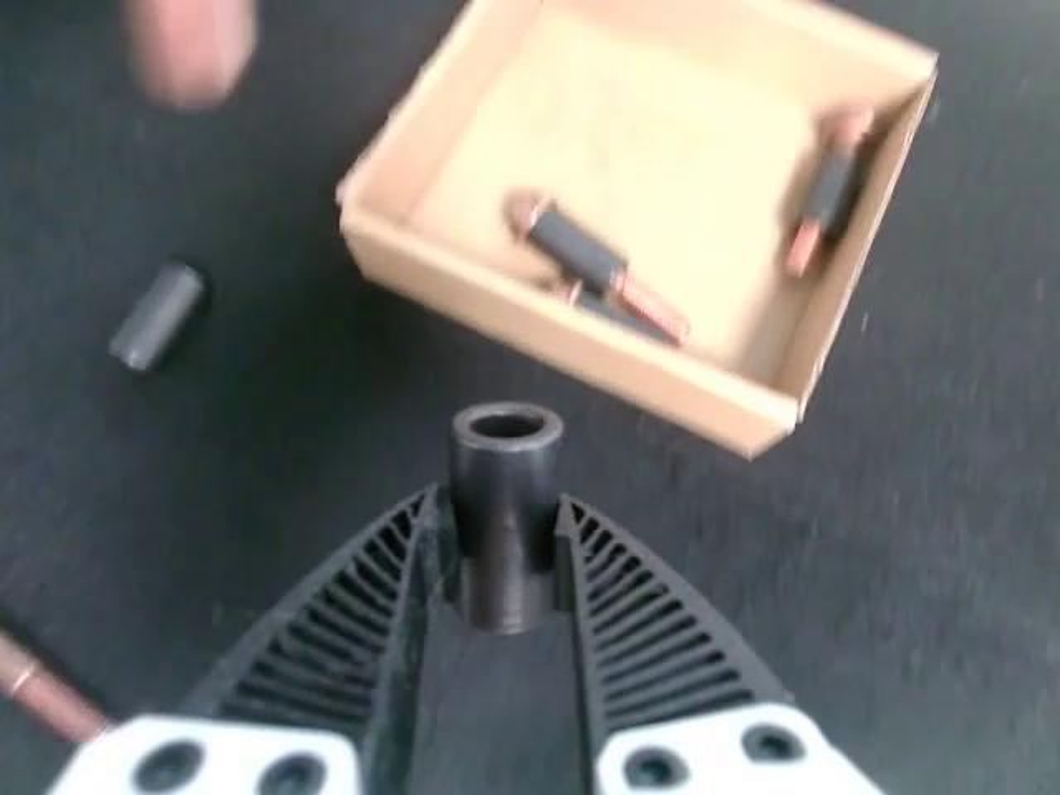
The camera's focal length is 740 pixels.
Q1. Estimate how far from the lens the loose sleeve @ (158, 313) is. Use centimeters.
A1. about 24.9 cm

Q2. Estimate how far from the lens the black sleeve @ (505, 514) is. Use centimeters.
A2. about 12.2 cm

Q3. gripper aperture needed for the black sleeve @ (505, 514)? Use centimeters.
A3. about 1.7 cm

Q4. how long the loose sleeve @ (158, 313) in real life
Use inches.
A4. about 1.7 in

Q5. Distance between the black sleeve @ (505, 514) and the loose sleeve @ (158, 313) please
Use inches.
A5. about 7.2 in

